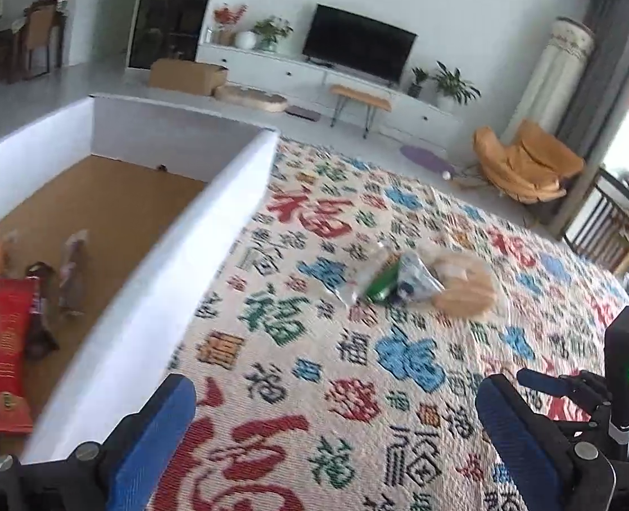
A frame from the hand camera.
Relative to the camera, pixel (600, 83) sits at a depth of 173.5 centimeters.
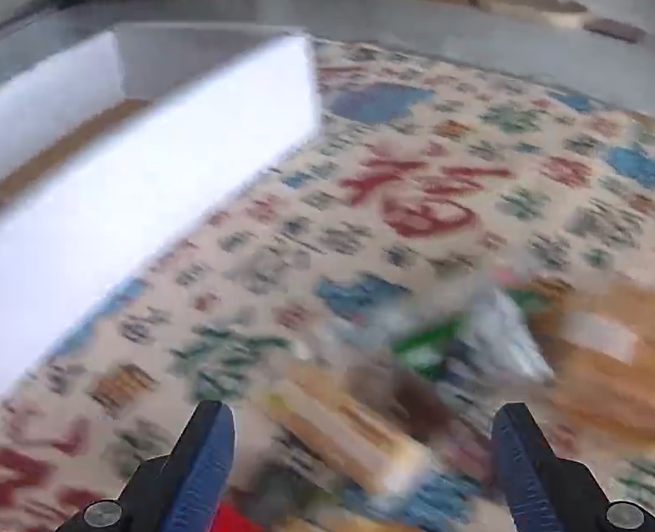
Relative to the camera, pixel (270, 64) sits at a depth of 40.7 centimeters.
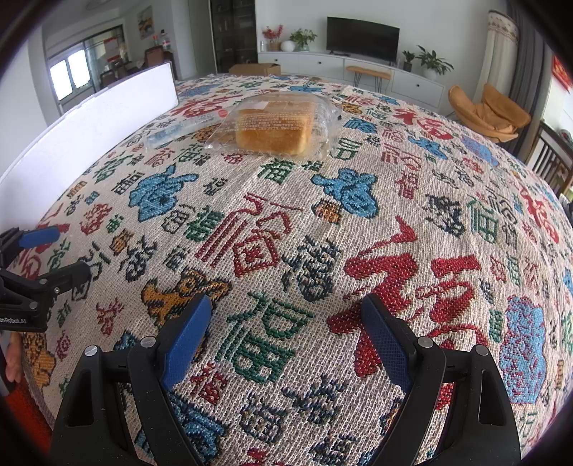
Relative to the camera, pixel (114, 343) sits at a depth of 9.6 centimeters.
